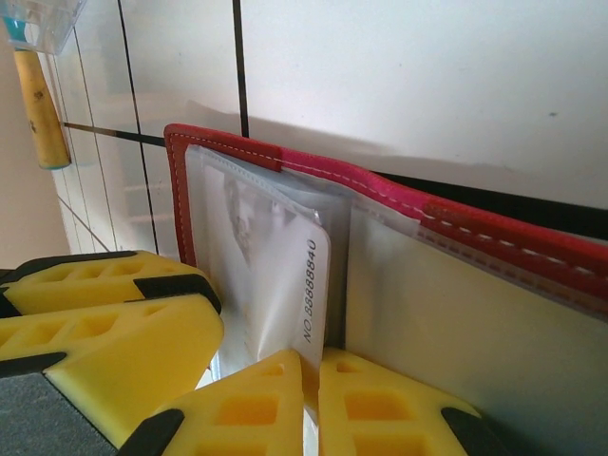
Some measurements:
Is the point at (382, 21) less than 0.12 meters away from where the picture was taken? yes
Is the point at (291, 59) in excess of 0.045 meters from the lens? yes
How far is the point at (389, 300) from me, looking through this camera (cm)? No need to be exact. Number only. 8
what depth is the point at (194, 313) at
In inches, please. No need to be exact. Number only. 4
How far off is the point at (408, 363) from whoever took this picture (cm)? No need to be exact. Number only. 8
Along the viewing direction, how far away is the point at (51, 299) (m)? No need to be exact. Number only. 0.11
